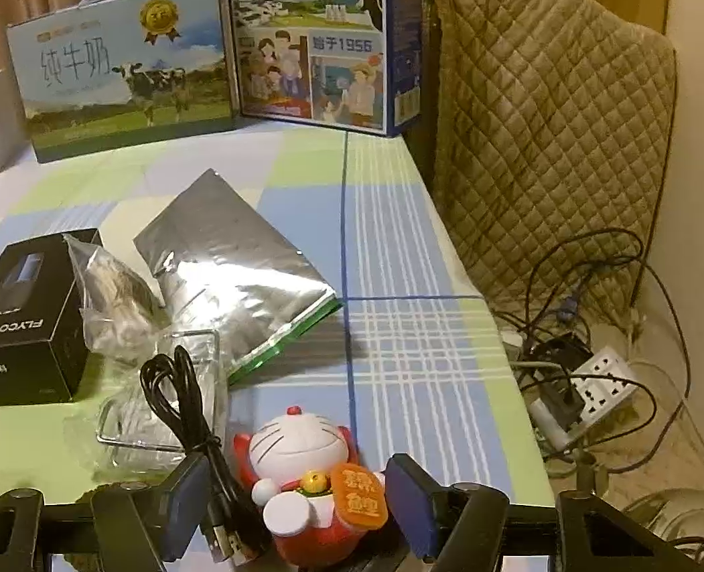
In this image, the depth of the power strip at [593, 397] is roughly 0.583 m.
The quilted cover at [553, 143] lies at roughly 0.668 m from the camera.
Of the silver foil bag at [232, 263] and pixel [159, 172], the more distant from the viewpoint is pixel [159, 172].
Seen from the camera, pixel [49, 163] lies at a depth of 0.567 m.
The picture puts pixel [410, 442] at a depth of 0.231 m.
The depth of pixel [184, 342] is 0.252 m.
